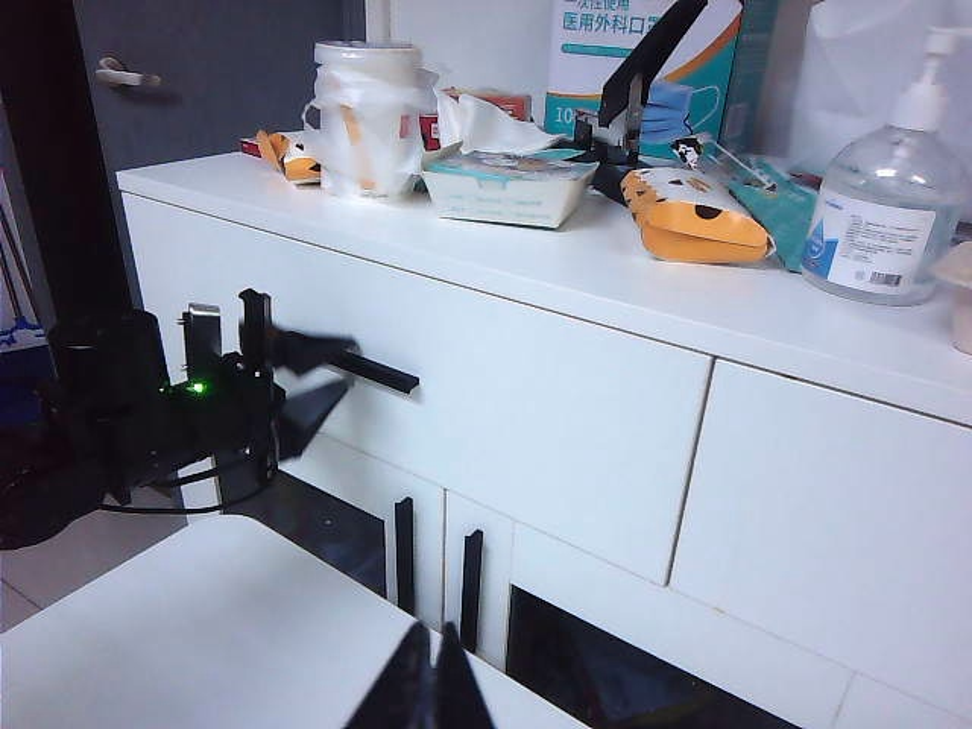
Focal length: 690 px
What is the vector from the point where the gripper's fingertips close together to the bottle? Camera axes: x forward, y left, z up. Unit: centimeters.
(32.2, -24.8, 14.1)
